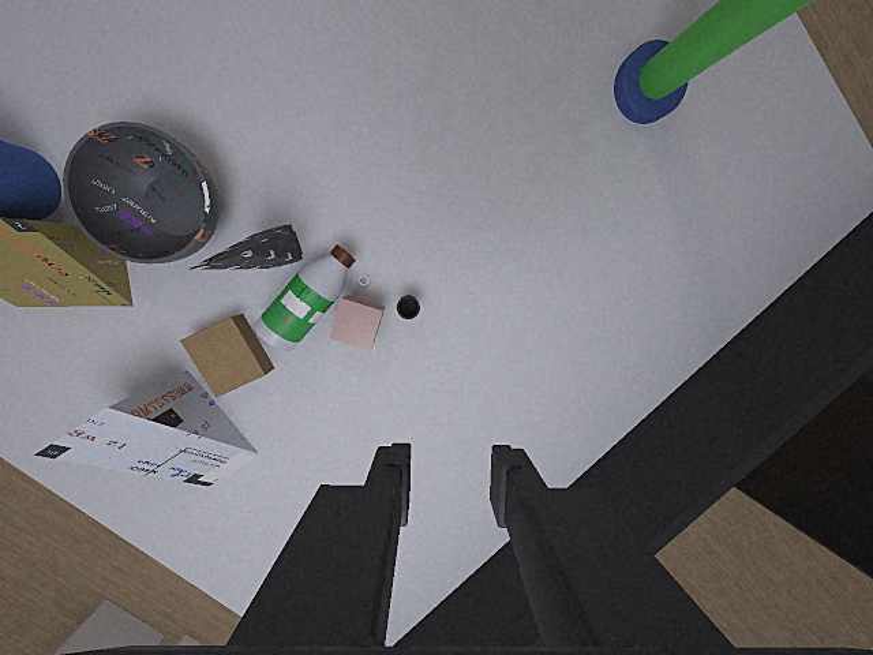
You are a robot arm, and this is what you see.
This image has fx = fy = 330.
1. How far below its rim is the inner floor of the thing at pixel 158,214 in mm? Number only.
58
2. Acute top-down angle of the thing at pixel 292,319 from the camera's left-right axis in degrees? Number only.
48
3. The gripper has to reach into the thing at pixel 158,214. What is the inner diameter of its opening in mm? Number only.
135
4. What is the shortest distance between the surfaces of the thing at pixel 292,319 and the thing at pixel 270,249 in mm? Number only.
10
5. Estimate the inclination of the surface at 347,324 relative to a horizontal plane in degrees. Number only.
0
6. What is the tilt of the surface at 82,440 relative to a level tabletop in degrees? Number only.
39
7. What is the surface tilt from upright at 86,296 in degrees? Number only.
41
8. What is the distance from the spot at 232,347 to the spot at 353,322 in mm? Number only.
160
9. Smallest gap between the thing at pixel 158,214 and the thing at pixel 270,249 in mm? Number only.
34
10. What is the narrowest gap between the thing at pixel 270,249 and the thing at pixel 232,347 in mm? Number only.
70
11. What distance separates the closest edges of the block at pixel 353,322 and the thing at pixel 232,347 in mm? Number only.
101
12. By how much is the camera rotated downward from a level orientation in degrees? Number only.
79
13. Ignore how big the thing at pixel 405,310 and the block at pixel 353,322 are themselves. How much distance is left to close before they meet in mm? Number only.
16
